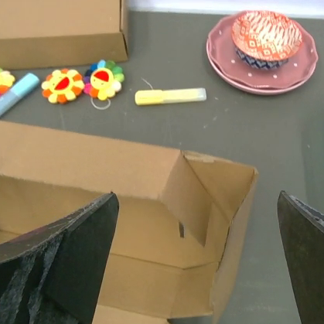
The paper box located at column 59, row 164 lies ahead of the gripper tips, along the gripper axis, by 7.5 cm.
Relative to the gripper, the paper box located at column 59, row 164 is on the left.
